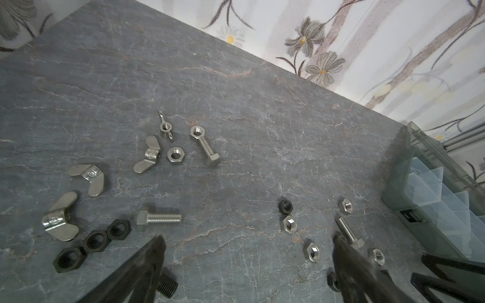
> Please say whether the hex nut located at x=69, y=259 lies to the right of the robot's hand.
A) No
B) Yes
A)
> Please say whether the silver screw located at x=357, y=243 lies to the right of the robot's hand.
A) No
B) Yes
B)
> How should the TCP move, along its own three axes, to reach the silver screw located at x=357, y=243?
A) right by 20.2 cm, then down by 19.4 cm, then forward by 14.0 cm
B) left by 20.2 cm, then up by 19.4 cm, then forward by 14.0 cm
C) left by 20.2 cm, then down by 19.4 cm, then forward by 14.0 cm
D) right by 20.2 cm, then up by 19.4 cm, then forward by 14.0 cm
A)
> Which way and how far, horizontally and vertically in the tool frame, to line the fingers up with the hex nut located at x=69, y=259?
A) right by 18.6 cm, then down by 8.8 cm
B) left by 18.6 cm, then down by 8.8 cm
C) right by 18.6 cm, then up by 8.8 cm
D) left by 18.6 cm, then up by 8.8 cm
B)
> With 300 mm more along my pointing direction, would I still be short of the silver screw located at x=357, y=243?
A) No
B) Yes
A)
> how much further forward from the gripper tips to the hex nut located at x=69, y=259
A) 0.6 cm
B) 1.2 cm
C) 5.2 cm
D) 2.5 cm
C)
